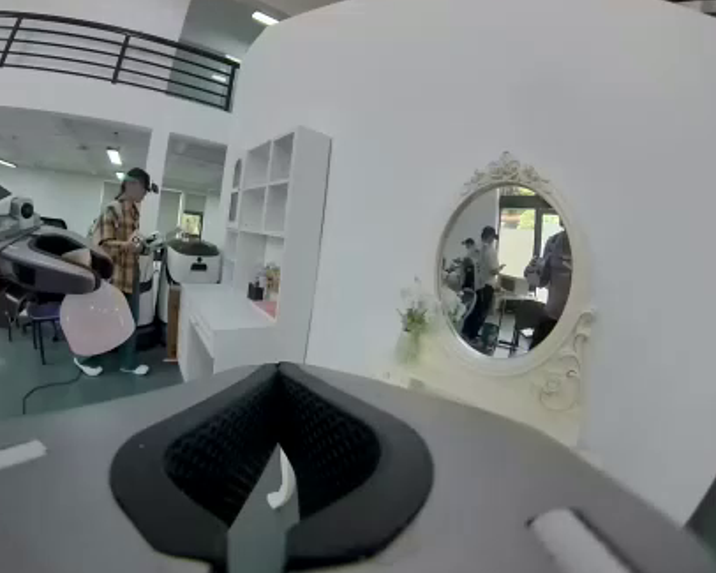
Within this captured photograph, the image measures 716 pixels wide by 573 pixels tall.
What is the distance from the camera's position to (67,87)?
1.392m

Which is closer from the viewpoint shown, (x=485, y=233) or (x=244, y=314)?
(x=485, y=233)

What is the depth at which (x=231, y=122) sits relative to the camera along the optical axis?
9.654 feet

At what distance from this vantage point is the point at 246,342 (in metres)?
1.481

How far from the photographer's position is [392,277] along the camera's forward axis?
1302 millimetres

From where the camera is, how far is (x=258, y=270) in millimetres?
2097

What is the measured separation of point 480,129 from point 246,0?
5276mm

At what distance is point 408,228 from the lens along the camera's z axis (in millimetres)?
1225

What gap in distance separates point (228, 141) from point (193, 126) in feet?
1.831

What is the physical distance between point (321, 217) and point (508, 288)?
1.128 m

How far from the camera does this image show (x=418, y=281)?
1169 millimetres

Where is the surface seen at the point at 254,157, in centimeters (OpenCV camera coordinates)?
(-79.4, -101.9, 182.9)

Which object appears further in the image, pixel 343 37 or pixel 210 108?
pixel 210 108

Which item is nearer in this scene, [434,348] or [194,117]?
[434,348]

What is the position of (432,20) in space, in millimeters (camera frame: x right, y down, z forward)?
(492, -1295, 972)

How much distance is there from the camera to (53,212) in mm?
3332

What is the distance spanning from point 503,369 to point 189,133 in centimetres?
395.1
